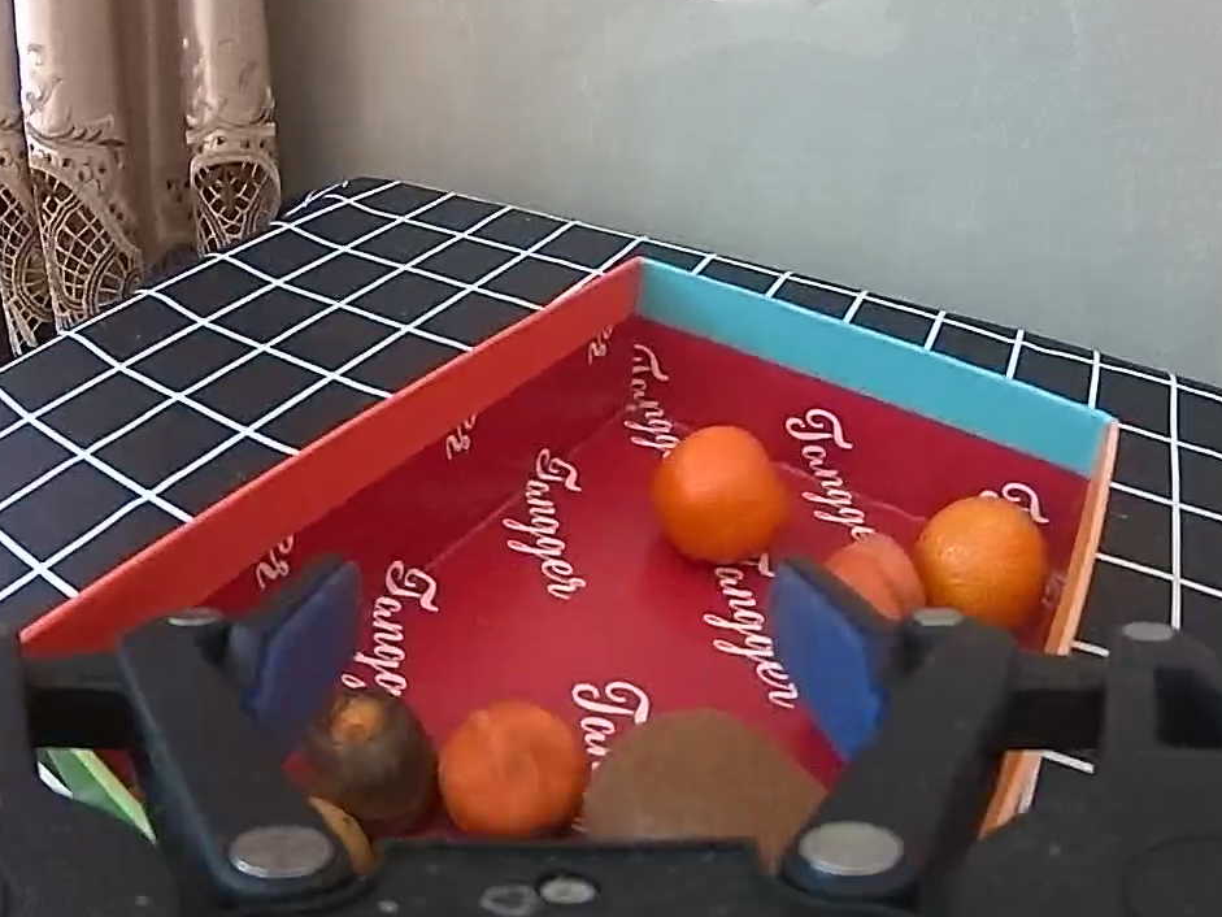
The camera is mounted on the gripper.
From the camera's view, the kiwi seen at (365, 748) is not on which side of the orange fruit seen at (718, 496): right or left?
Answer:
right
If you scatter-plot the objects' pixel coordinates on matplotlib's default y-up axes without inverting them, which of the kiwi or the orange fruit seen at (718, 496) is plotted lower?
Answer:
the orange fruit
If this image were a map with north pointing up, which of the kiwi or the orange fruit seen at (718, 496) would lie further north?
Answer:
the orange fruit
Trimming the picture from its right side, which would disappear sooner: the orange fruit seen at (718, 496) or the kiwi?
Answer:
the orange fruit
